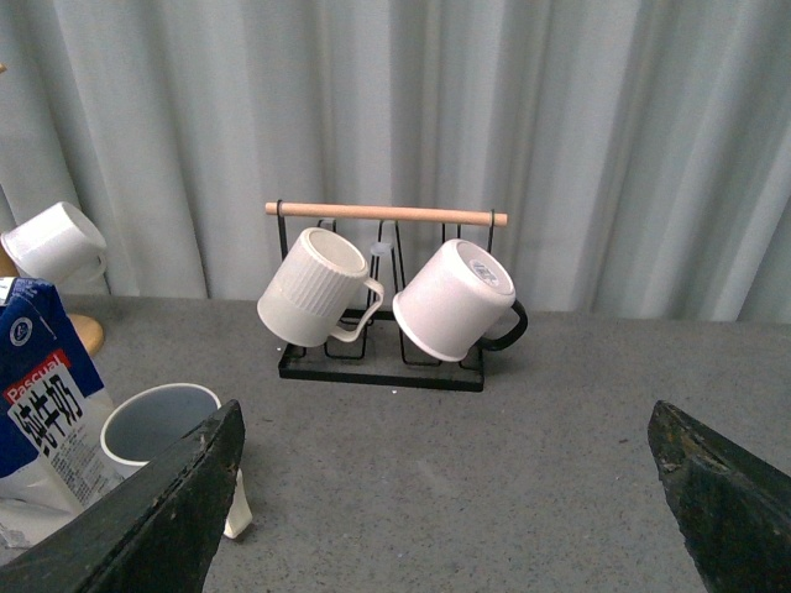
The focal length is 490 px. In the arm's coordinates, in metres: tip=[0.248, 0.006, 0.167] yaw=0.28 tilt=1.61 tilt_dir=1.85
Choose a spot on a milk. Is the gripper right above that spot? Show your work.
Milk: at (43, 395)
Going straight down, the gripper lands: below the picture
Gap right in the picture ≈ -0.228 m
Gap up in the picture ≈ 0.161 m
Picture right, in the arm's axes = (cos(yaw), sin(yaw)) = (cos(0.28), sin(0.28)) = (0.961, 0.276)
Picture up, in the arm's axes = (-sin(yaw), cos(yaw)) = (-0.276, 0.961)
Move = gap right · picture right + gap up · picture up = -0.228 · (0.961, 0.276) + 0.161 · (-0.276, 0.961) = (-0.264, 0.092) m
Goal = tip + move = (0.248, 0.006) + (-0.264, 0.092) = (-0.016, 0.098) m
Length of the move = √((-0.264)² + 0.092²) = 0.280 m
Lined up (within 0.02 m)? 0.280 ≥ 0.02, so no
